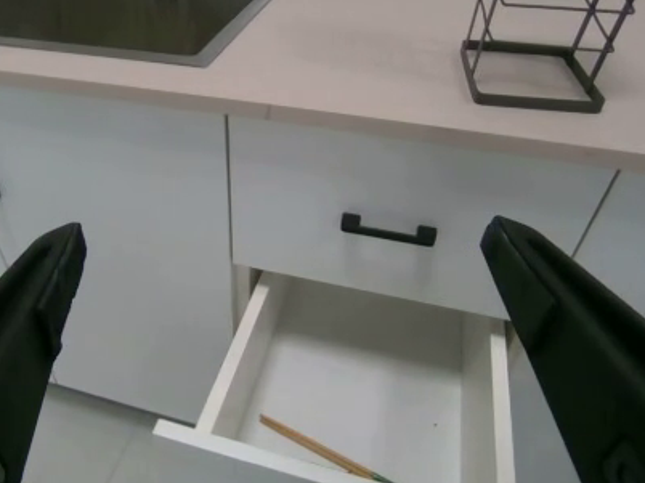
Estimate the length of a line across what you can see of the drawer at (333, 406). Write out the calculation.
Physical size ~ 32.6 cm
Endpoints: (215, 383), (511, 441)
Size in pixels = sqrt((511 - 215)**2 + (441 - 383)**2) = 302 px
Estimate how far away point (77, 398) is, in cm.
109.8
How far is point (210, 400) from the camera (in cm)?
59.4
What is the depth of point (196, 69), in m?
0.581
